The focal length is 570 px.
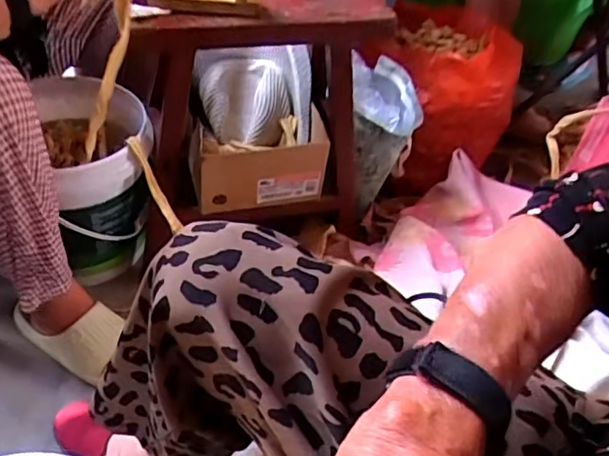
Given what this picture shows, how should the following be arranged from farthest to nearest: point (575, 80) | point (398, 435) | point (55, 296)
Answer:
1. point (575, 80)
2. point (55, 296)
3. point (398, 435)

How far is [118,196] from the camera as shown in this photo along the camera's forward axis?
0.853 m

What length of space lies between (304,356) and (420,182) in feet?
2.937

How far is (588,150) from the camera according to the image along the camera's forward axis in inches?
44.10

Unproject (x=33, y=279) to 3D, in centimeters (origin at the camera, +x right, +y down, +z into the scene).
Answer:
(-35.2, 6.7, 70.5)

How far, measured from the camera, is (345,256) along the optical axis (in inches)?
39.26

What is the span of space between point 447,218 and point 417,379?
81.5 cm

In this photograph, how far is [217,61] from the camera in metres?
1.000

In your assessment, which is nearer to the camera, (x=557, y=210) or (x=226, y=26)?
(x=557, y=210)

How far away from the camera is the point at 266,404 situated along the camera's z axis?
1.161ft

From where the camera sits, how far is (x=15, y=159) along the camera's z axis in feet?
1.964

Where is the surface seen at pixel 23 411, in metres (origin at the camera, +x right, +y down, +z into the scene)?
(-0.407, 0.266, 0.782)

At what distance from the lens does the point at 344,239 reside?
104.0 centimetres

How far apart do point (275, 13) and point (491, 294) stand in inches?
24.18

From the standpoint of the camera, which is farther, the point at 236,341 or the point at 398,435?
the point at 236,341

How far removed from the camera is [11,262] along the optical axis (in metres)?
0.695

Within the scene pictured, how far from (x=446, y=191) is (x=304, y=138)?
12.59 inches

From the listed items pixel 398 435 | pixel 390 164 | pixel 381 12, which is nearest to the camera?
pixel 398 435

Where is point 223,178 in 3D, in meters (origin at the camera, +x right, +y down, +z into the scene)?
(-0.128, -0.078, 0.887)

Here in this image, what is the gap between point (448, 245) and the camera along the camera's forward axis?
0.988 metres

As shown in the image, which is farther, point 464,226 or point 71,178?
point 464,226

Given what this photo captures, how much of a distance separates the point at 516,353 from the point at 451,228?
0.747 m

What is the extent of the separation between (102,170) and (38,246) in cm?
16.1
